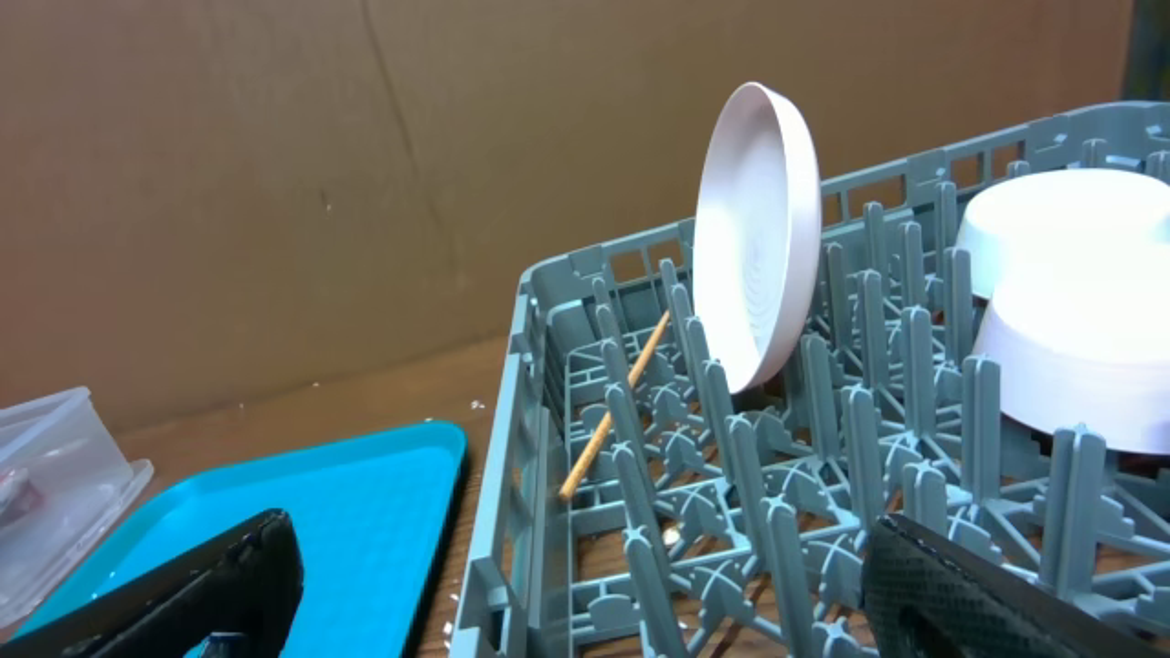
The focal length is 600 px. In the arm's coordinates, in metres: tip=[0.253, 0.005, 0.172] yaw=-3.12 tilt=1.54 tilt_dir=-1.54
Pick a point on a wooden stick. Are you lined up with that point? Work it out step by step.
Wooden stick: pixel (585, 463)
Spot straight below the gripper: below the picture
Error right in the picture ≈ -0.040 m
Error up in the picture ≈ 0.205 m
Picture right, in the arm's axes = (cos(yaw), sin(yaw)) = (cos(-3.12), sin(-3.12)) = (-1.000, -0.022)
Picture up, in the arm's axes = (-sin(yaw), cos(yaw)) = (0.022, -1.000)
Move = error right × picture right + error up × picture up = -0.040 × (-1.000, -0.022) + 0.205 × (0.022, -1.000) = (0.045, -0.204) m
New position = tip + move = (0.253, 0.005) + (0.045, -0.204) = (0.298, -0.199) m
Length of the move = √(0.045² + (-0.204)²) = 0.209 m
Lined up (within 0.02 m)? 0.209 ≥ 0.02, so no
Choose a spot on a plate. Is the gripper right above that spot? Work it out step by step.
Plate: pixel (759, 238)
Spot straight below the gripper: below the picture
Error right in the picture ≈ 0.098 m
Error up in the picture ≈ 0.302 m
Picture right, in the arm's axes = (cos(yaw), sin(yaw)) = (cos(-3.12), sin(-3.12)) = (-1.000, -0.022)
Picture up, in the arm's axes = (-sin(yaw), cos(yaw)) = (0.022, -1.000)
Move = error right × picture right + error up × picture up = 0.098 × (-1.000, -0.022) + 0.302 × (0.022, -1.000) = (-0.091, -0.304) m
New position = tip + move = (0.253, 0.005) + (-0.091, -0.304) = (0.162, -0.299) m
Length of the move = √((-0.091)² + (-0.304)²) = 0.317 m
Lined up (within 0.02 m)? 0.317 ≥ 0.02, so no
